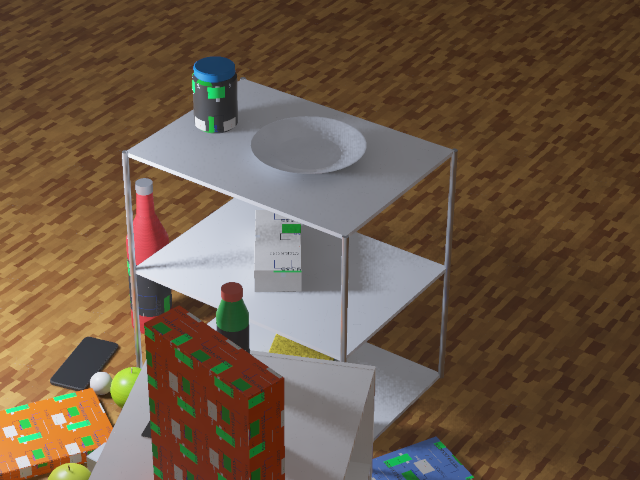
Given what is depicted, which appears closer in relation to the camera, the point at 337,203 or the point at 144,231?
the point at 337,203

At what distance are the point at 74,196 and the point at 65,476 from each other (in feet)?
3.131

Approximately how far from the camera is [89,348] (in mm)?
2917

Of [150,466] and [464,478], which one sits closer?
[150,466]

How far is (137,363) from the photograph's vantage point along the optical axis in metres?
2.832

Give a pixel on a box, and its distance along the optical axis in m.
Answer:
(277, 253), 2.692 m

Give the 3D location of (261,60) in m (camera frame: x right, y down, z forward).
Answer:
(-0.140, -0.430, 3.891)

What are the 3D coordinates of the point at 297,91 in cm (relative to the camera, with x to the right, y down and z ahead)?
(-5.2, -34.3, 376.0)

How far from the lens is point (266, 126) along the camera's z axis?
103.83 inches

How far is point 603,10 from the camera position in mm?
4139

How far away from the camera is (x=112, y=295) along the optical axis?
307.0cm

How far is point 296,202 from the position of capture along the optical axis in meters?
2.480

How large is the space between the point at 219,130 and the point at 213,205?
2.308 ft

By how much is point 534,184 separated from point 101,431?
117.0 centimetres

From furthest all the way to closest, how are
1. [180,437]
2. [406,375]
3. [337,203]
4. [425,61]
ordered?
[425,61], [406,375], [337,203], [180,437]

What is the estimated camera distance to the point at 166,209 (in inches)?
130.97

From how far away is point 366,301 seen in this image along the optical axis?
2655mm

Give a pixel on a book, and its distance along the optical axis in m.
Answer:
[420,463], 2.652 m

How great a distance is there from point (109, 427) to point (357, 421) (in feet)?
2.126
